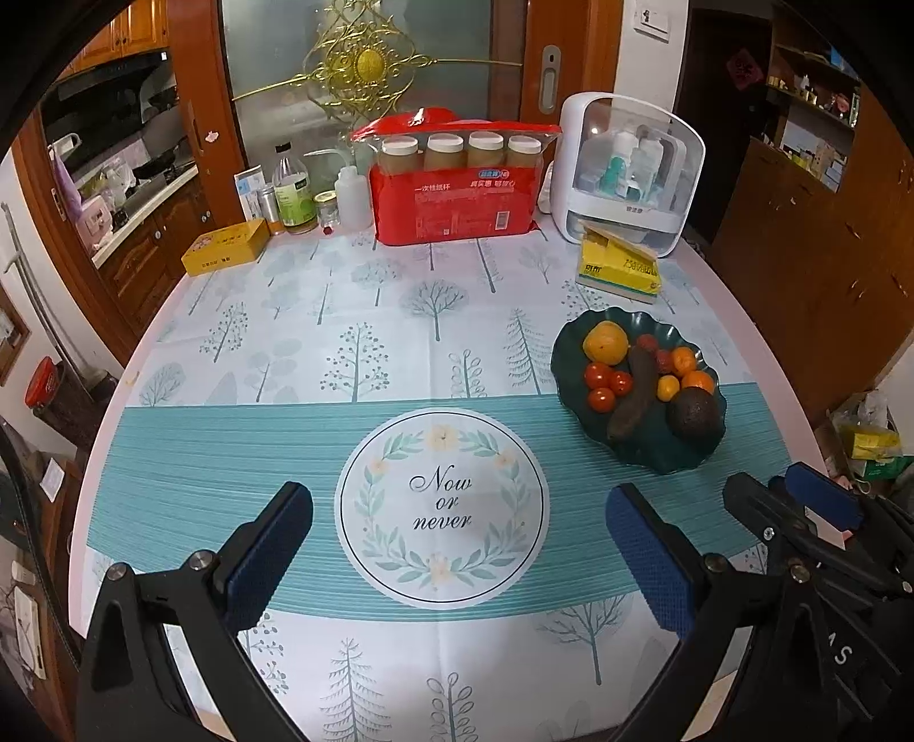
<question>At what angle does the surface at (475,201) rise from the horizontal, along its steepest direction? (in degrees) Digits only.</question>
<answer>84</answer>
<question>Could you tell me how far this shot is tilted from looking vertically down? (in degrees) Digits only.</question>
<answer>39</answer>
